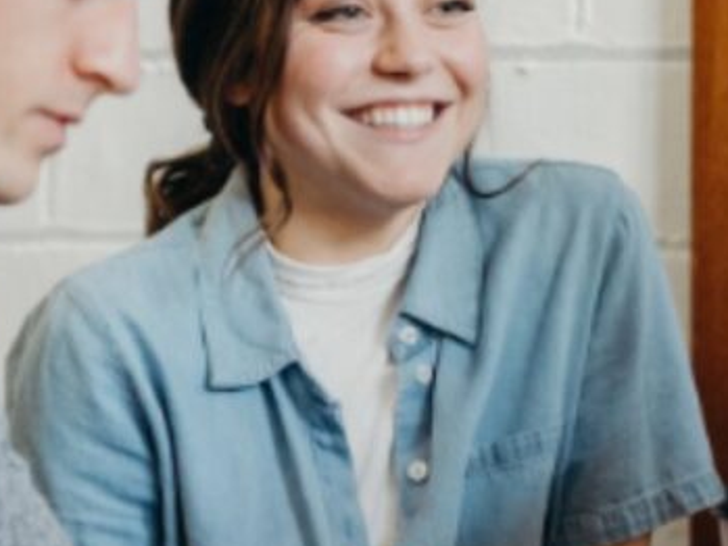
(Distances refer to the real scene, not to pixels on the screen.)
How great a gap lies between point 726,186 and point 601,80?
5.7 inches

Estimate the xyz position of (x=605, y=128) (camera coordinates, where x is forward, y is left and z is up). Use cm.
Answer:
(204, -21, 13)

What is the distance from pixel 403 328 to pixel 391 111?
166mm

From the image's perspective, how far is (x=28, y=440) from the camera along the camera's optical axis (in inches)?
69.2

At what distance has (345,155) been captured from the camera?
5.89 ft

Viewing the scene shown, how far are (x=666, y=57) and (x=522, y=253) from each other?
0.28 metres

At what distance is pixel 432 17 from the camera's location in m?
1.82

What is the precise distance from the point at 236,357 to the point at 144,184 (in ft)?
1.22

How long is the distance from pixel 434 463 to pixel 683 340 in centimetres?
34

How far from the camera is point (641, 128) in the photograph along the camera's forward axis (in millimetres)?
2033

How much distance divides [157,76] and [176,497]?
0.52m

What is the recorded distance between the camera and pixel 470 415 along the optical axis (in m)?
1.79

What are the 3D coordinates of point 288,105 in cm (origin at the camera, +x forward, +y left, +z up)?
(181, 6, 13)

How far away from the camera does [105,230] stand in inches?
86.1

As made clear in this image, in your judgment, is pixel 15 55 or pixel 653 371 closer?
pixel 15 55

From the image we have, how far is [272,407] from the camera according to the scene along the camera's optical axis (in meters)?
1.78

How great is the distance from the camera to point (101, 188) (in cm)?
218

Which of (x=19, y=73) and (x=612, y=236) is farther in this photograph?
(x=612, y=236)

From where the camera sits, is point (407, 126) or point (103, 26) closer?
point (103, 26)

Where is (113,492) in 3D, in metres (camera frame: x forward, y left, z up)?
(1.75, 0.18, -0.16)

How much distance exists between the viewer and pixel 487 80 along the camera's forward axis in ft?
6.20
